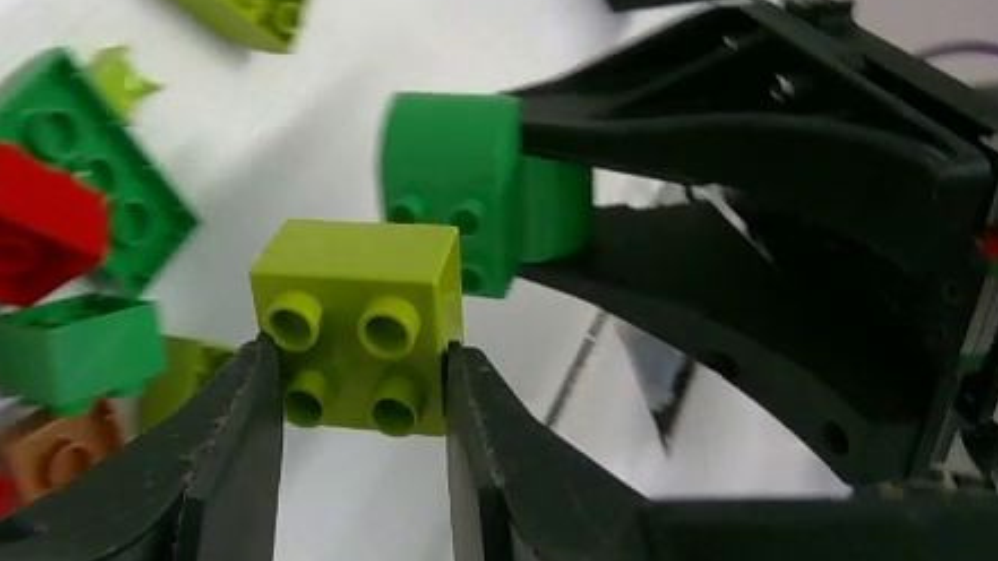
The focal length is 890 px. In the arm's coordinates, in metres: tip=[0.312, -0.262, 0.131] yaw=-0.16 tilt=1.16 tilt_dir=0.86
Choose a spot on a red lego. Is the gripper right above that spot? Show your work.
Red lego: at (16, 229)
Where the gripper would land: (356, 364)
Offset right in the picture ≈ -0.013 m
Offset up in the picture ≈ 0.026 m
Picture right, in the arm's axes = (cos(yaw), sin(yaw)) = (cos(-0.16), sin(-0.16)) = (0.987, -0.159)
Picture up, in the arm's axes = (-sin(yaw), cos(yaw)) = (0.159, 0.987)
Move = offset right · picture right + offset up · picture up = -0.013 · (0.987, -0.159) + 0.026 · (0.159, 0.987) = (-0.009, 0.028) m
New position = tip + move = (0.312, -0.262) + (-0.009, 0.028) = (0.303, -0.234) m
Length of the move = √((-0.009)² + 0.028²) = 0.029 m
Lined up (within 0.02 m)? 0.029 ≥ 0.02, so no
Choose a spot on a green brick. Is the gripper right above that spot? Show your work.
Green brick: at (66, 354)
Where the gripper would land: (356, 364)
Offset right in the picture ≈ -0.001 m
Offset up in the picture ≈ -0.002 m
Picture right, in the arm's axes = (cos(yaw), sin(yaw)) = (cos(-0.16), sin(-0.16)) = (0.987, -0.159)
Picture up, in the arm's axes = (-sin(yaw), cos(yaw)) = (0.159, 0.987)
Move = offset right · picture right + offset up · picture up = -0.001 · (0.987, -0.159) + (-0.002) · (0.159, 0.987) = (-0.001, -0.002) m
New position = tip + move = (0.312, -0.262) + (-0.001, -0.002) = (0.311, -0.264) m
Length of the move = √((-0.001)² + (-0.002)²) = 0.002 m
Lined up (within 0.02 m)? 0.002 < 0.02, so yes
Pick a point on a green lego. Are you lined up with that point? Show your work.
Green lego: at (358, 299)
Where the gripper would land: (356, 364)
Offset right in the picture ≈ -0.004 m
Offset up in the picture ≈ 0.012 m
Picture right, in the arm's axes = (cos(yaw), sin(yaw)) = (cos(-0.16), sin(-0.16)) = (0.987, -0.159)
Picture up, in the arm's axes = (-sin(yaw), cos(yaw)) = (0.159, 0.987)
Move = offset right · picture right + offset up · picture up = -0.004 · (0.987, -0.159) + 0.012 · (0.159, 0.987) = (-0.002, 0.012) m
New position = tip + move = (0.312, -0.262) + (-0.002, 0.012) = (0.310, -0.250) m
Length of the move = √((-0.002)² + 0.012²) = 0.012 m
Lined up (within 0.02 m)? 0.012 < 0.02, so yes
